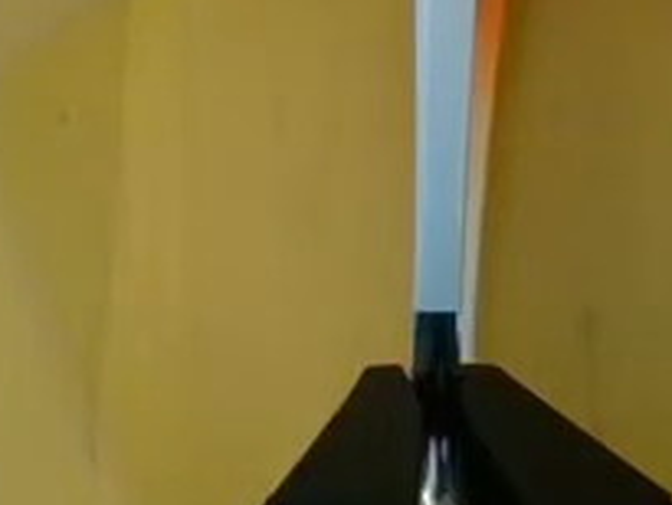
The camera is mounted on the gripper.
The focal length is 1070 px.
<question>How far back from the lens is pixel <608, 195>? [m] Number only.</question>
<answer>0.148</answer>
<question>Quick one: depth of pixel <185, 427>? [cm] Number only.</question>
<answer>16.1</answer>
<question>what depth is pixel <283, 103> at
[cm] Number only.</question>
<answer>16.6</answer>
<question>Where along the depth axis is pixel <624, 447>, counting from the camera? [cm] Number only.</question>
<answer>14.3</answer>
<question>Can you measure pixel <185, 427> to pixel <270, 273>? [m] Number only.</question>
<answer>0.027</answer>
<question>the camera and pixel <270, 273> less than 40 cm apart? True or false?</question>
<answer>True.</answer>
